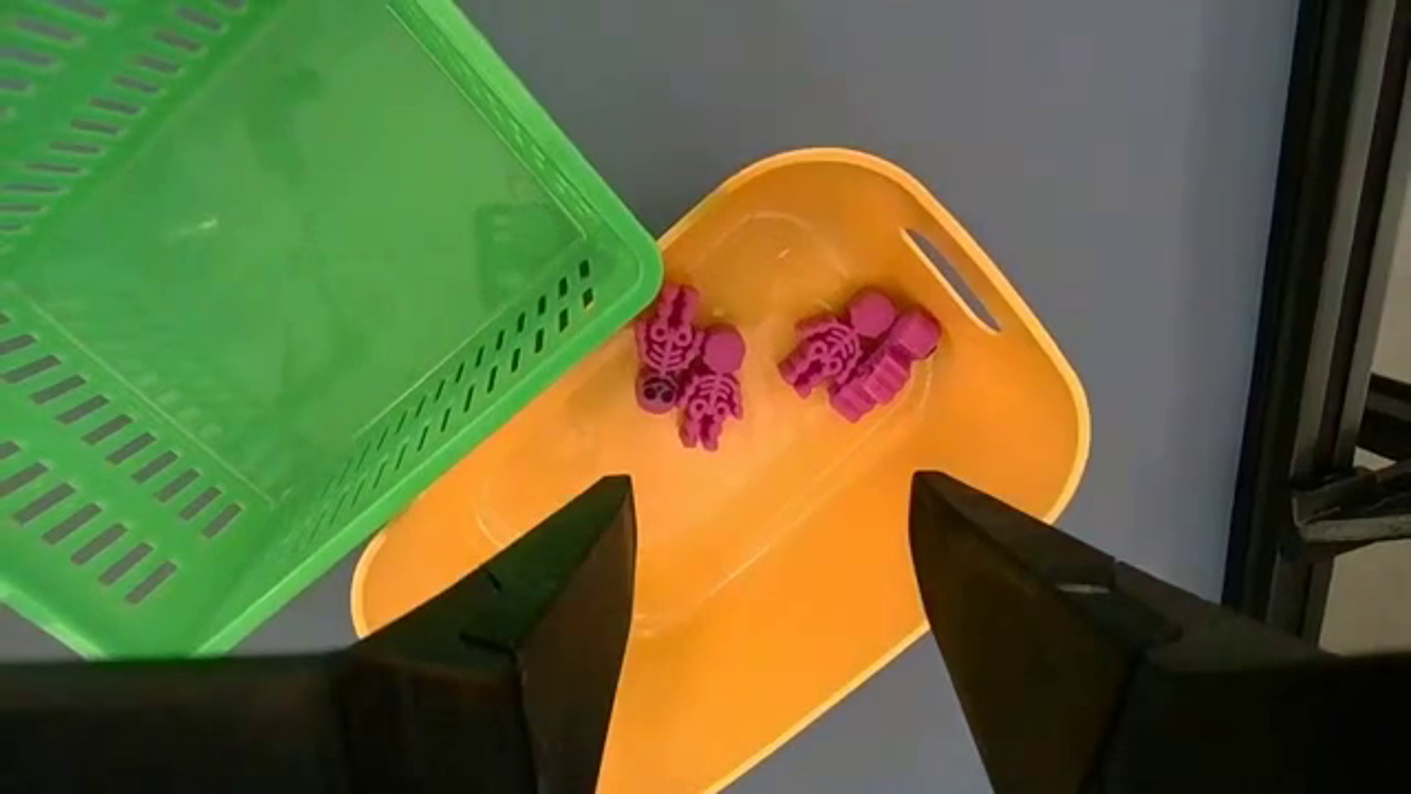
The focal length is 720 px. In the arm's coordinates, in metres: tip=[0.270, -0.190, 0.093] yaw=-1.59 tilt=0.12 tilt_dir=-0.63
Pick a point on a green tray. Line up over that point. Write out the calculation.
Green tray: at (325, 252)
Spot straight below the gripper: (719, 379)
Offset right in the image ≈ -0.102 m
Offset up in the image ≈ 0.033 m
Image right, in the arm's axes = (cos(yaw), sin(yaw)) = (cos(-1.59), sin(-1.59)) = (-0.019, -1.000)
Image up, in the arm's axes = (-sin(yaw), cos(yaw)) = (1.000, -0.019)
Move = offset right × image right + offset up × image up = -0.102 × (-0.019, -1.000) + 0.033 × (1.000, -0.019) = (0.035, 0.101) m
New position = tip + move = (0.270, -0.190) + (0.035, 0.101) = (0.305, -0.089) m
Distance to move = √(0.035² + 0.101²) = 0.107 m
Already lined up (within 0.02 m)? 0.107 ≥ 0.02, so no
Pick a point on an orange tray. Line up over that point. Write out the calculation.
Orange tray: at (777, 616)
Spot straight below the gripper: (719, 379)
Offset right in the image ≈ 0.016 m
Offset up in the image ≈ -0.065 m
Image right, in the arm's axes = (cos(yaw), sin(yaw)) = (cos(-1.59), sin(-1.59)) = (-0.019, -1.000)
Image up, in the arm's axes = (-sin(yaw), cos(yaw)) = (1.000, -0.019)
Move = offset right × image right + offset up × image up = 0.016 × (-0.019, -1.000) + (-0.065) × (1.000, -0.019) = (-0.065, -0.015) m
New position = tip + move = (0.270, -0.190) + (-0.065, -0.015) = (0.205, -0.205) m
Distance to move = √((-0.065)² + (-0.015)²) = 0.067 m
Already lined up (within 0.02 m)? 0.067 ≥ 0.02, so no
